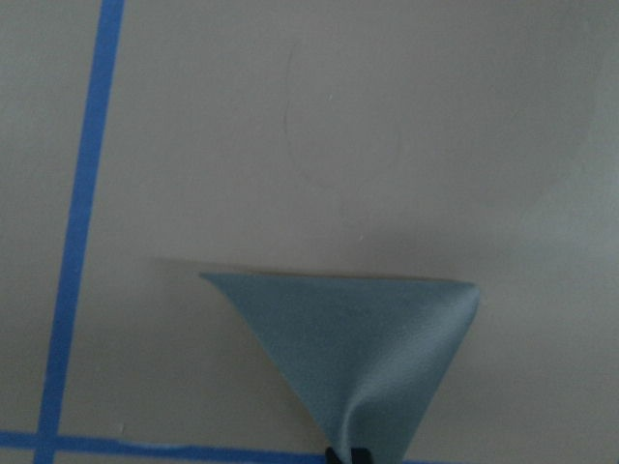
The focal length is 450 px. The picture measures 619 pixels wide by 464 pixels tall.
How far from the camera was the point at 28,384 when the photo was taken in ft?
0.76

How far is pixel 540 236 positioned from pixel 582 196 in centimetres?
4.2

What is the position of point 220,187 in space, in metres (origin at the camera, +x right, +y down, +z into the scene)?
(-0.048, -0.023, 0.240)

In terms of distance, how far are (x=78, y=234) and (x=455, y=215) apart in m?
0.21

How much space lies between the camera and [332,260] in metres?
0.26

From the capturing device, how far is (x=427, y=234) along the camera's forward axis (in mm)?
268

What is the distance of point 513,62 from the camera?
26.8 centimetres

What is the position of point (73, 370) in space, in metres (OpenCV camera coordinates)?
(-0.125, 0.074, 0.236)

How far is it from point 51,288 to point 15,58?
0.371 feet

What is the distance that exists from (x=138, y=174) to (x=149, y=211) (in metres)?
0.02

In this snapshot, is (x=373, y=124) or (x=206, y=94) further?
(x=373, y=124)

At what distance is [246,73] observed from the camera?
0.23m

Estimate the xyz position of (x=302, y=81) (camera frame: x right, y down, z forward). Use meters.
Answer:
(-0.004, -0.081, 0.242)

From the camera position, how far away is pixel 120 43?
22.0 cm

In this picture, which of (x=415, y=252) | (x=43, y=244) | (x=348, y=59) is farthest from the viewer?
(x=415, y=252)

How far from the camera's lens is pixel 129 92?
22.4cm

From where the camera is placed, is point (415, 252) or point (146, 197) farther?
point (415, 252)

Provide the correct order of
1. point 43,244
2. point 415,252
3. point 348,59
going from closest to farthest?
1. point 43,244
2. point 348,59
3. point 415,252

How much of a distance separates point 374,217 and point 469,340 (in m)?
0.10

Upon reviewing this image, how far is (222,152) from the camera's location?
0.24 meters

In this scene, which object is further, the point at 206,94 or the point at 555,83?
the point at 555,83

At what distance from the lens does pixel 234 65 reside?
0.23m

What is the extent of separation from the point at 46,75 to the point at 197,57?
7.2 cm
